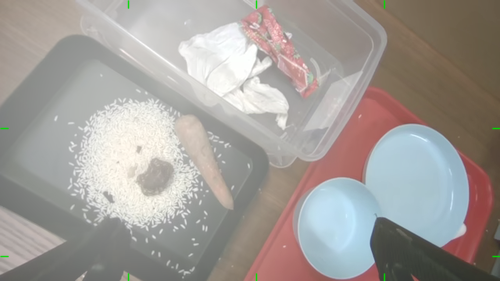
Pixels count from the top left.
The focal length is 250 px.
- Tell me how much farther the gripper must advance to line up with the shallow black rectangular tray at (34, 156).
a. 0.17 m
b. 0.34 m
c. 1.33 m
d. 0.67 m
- a
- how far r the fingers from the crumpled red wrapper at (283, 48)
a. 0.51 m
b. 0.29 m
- b
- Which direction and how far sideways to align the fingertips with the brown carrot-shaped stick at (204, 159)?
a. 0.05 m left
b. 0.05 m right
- a
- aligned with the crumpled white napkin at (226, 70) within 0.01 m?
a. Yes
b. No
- b
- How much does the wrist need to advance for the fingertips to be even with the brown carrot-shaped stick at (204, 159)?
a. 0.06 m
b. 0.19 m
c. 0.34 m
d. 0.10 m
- b
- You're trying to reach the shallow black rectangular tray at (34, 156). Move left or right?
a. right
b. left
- b
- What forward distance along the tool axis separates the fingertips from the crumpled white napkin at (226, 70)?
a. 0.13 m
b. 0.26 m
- b
